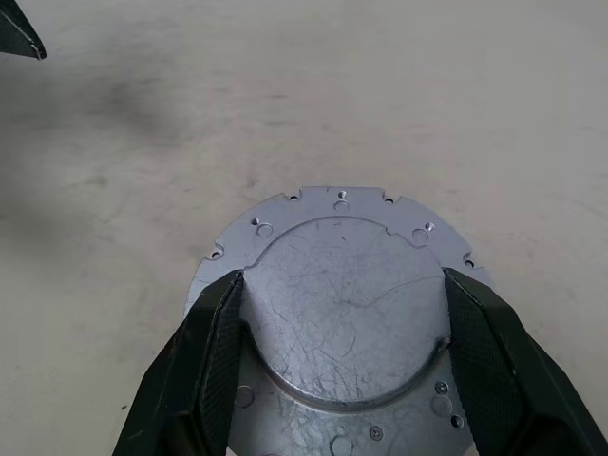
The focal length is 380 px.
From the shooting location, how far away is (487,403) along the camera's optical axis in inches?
2.87

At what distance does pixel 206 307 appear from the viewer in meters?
0.08

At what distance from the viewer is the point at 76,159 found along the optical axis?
0.18 m

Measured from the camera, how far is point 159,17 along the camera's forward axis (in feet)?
0.79

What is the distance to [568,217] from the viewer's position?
0.14 metres

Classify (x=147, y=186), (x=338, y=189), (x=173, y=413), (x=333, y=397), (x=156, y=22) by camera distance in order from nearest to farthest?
(x=173, y=413) < (x=333, y=397) < (x=338, y=189) < (x=147, y=186) < (x=156, y=22)

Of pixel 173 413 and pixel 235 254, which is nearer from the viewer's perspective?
pixel 173 413

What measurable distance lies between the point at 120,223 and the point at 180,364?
0.10 meters

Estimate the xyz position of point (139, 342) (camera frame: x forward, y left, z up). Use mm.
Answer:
(125, 54, -38)

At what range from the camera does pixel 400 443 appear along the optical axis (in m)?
0.08

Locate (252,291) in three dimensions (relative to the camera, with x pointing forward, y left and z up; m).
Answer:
(0.101, 0.013, -0.017)

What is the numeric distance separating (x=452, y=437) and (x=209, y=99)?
18.2 centimetres

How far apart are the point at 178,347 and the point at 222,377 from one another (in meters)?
0.01

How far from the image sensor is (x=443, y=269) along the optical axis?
0.341 ft

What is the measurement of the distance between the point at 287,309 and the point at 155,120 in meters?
0.14

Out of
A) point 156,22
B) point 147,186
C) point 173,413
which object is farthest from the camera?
point 156,22

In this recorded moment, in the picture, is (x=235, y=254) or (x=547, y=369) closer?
(x=547, y=369)

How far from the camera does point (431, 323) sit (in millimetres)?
95

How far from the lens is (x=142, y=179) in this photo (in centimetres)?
16.8

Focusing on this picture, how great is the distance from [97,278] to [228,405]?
87 millimetres

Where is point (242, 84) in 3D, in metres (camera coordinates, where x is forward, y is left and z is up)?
(0.204, 0.031, 0.079)

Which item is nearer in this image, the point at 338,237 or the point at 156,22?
the point at 338,237

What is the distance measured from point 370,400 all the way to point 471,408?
0.070ft
